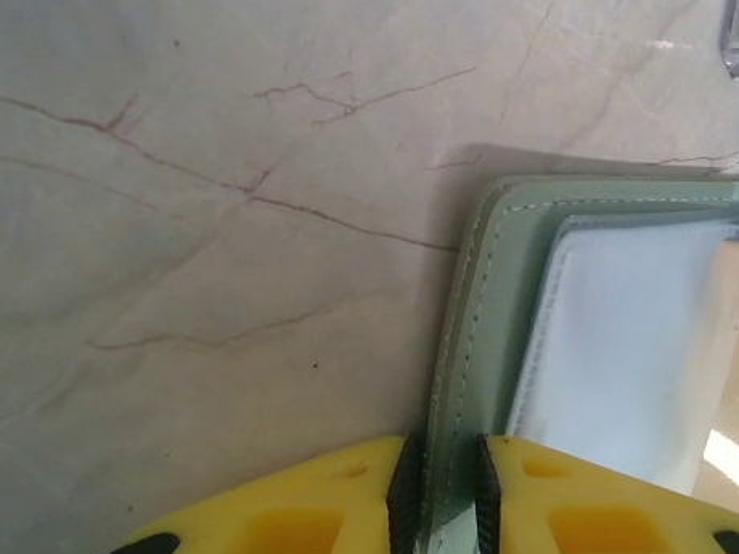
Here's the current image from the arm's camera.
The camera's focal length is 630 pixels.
Prompt: Down or up in the image: which way moves the gripper away from the sage-green card holder seen at <481, 326>?
1: down
2: up
Response: 1

Prompt: Which direction must the sage-green card holder seen at <481, 326> be moved, horizontally, to be centred in the photograph?
1: left
2: right
Response: 1

